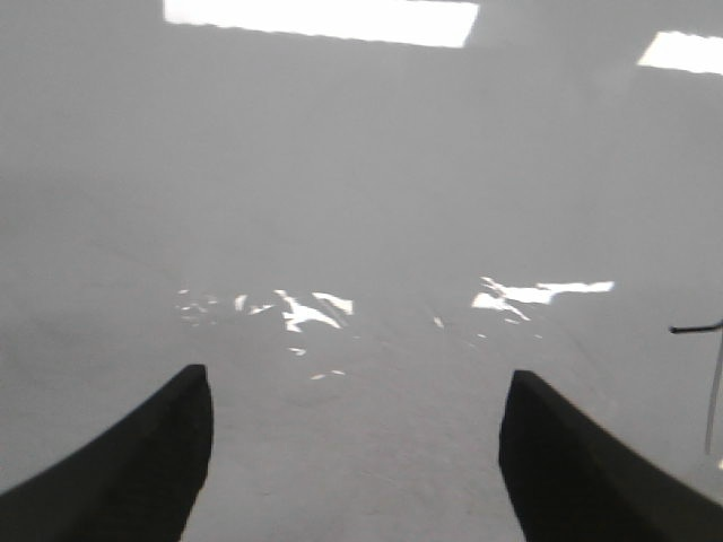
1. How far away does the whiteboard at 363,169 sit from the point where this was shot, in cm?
roughly 24 centimetres
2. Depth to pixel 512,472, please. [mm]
roughly 109 millimetres
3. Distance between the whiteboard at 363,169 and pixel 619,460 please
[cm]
roughly 17 centimetres
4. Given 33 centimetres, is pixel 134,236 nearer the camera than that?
yes
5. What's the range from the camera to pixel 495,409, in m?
roughly 0.26 metres
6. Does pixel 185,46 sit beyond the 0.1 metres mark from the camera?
yes
